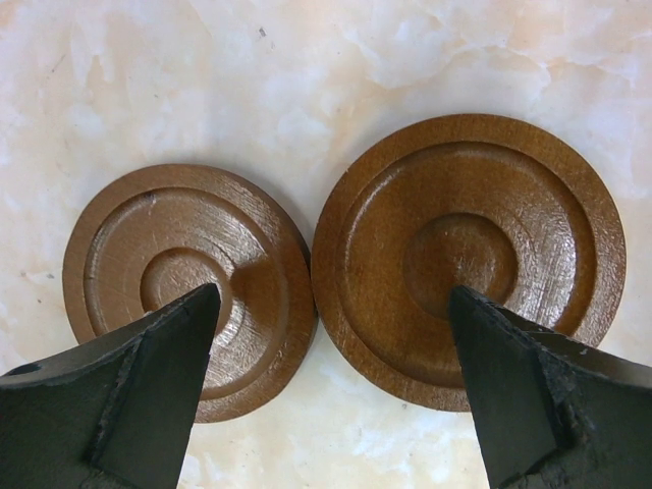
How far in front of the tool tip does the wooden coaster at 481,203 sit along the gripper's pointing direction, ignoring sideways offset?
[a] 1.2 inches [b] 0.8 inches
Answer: [b] 0.8 inches
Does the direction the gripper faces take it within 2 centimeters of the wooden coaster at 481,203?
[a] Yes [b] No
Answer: [b] No
